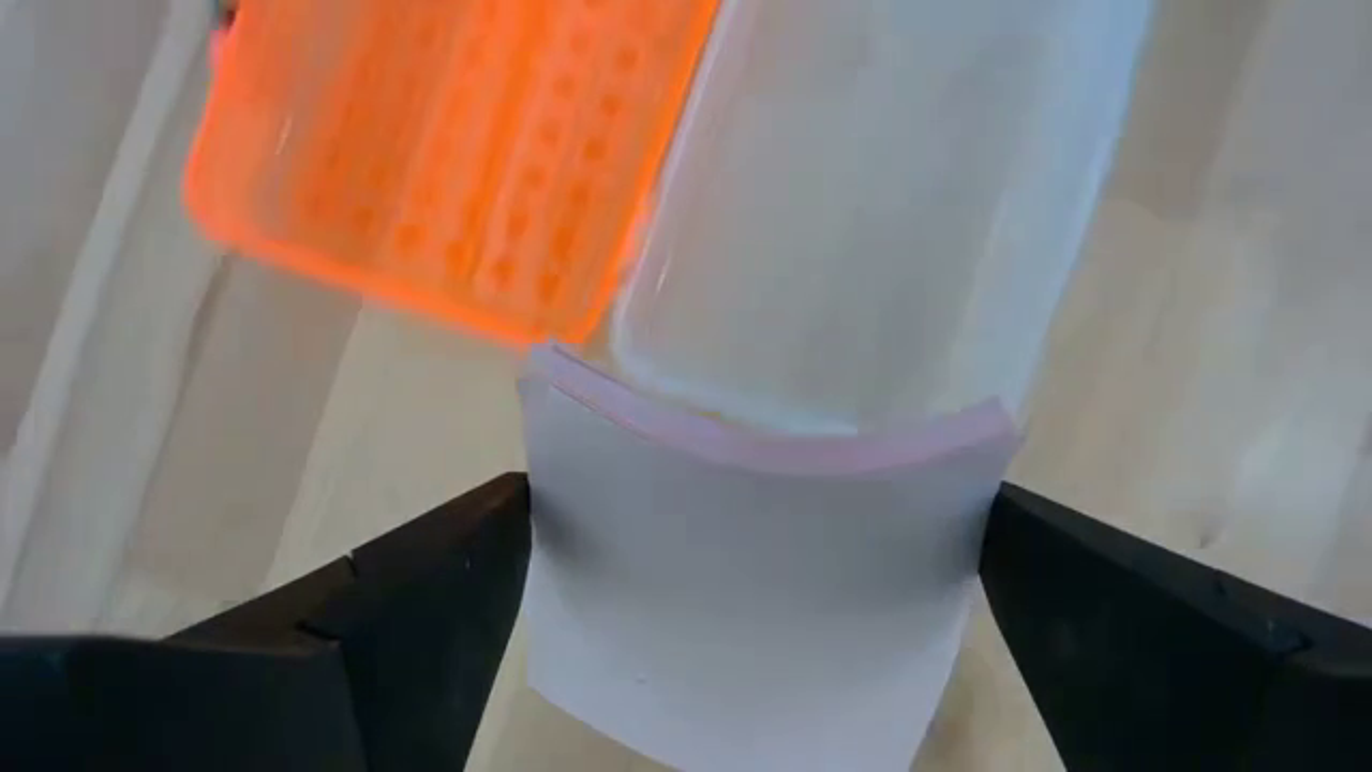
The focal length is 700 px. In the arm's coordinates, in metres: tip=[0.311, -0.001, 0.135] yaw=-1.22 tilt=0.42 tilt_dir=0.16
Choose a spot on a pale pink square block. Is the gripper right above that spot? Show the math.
Pale pink square block: at (751, 580)
Where the gripper would land: (756, 513)
Offset right in the image ≈ -0.002 m
Offset up in the image ≈ -0.009 m
Image right, in the arm's axes = (cos(yaw), sin(yaw)) = (cos(-1.22), sin(-1.22)) = (0.344, -0.939)
Image up, in the arm's axes = (-sin(yaw), cos(yaw)) = (0.939, 0.344)
Move = offset right × image right + offset up × image up = -0.002 × (0.344, -0.939) + (-0.009) × (0.939, 0.344) = (-0.009, -0.001) m
Target = tip + move = (0.311, -0.001) + (-0.009, -0.001) = (0.302, -0.002) m
Distance to move = √((-0.009)² + (-0.001)²) = 0.009 m
Lined up (within 0.02 m)? 0.009 < 0.02, so yes
